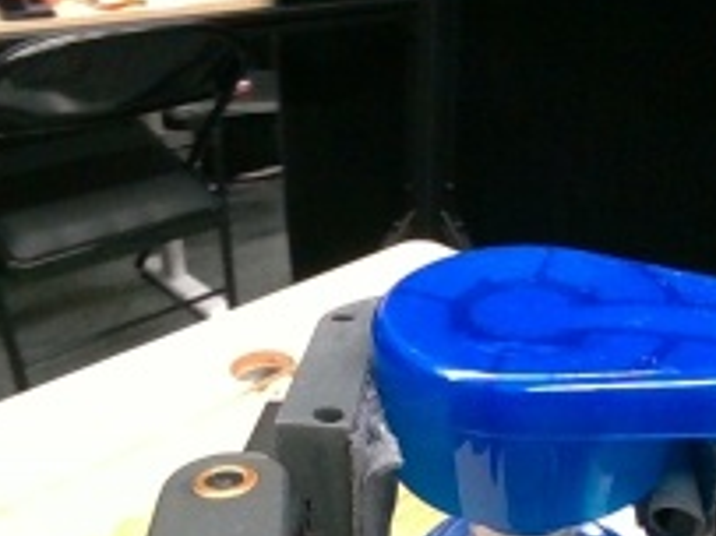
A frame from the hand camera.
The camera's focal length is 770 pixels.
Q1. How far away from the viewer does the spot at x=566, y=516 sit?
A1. about 7.9 centimetres

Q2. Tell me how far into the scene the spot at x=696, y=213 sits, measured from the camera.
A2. about 123.2 centimetres

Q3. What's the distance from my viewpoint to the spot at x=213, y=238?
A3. about 215.6 centimetres

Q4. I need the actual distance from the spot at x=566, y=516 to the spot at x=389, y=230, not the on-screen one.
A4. about 151.4 centimetres

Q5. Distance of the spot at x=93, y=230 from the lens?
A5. about 129.1 centimetres

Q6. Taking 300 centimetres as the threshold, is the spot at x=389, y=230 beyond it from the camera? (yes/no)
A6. no

